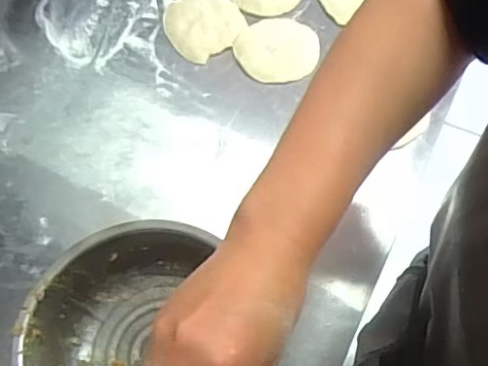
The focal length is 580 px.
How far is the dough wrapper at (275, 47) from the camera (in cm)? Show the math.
Edge pixels: (232, 51), (320, 51)
Physical size ≈ 10.9 cm
Apparent size = 320 − 232 = 88 px
Depth = focal length × physical size ÷ apparent size = 580 × 10.9 ÷ 88 = 71.8 cm
